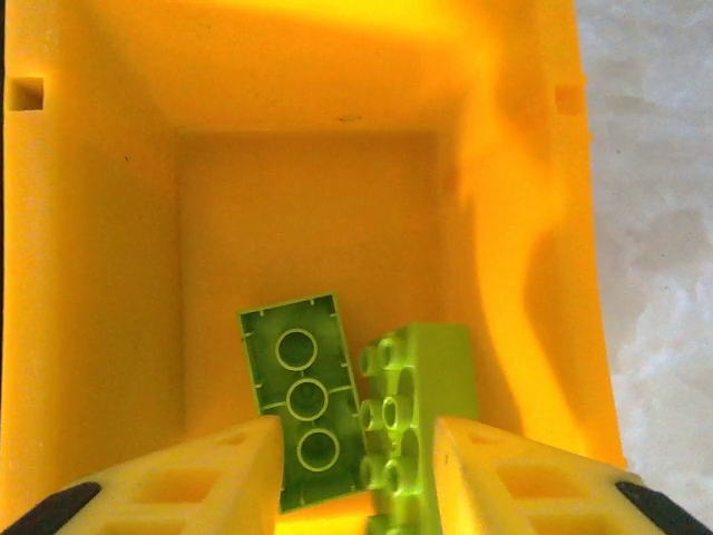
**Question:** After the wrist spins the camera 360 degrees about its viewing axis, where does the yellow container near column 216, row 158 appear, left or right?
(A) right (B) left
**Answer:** (B) left

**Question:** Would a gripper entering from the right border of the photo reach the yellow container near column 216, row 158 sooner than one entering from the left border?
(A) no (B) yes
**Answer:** (A) no

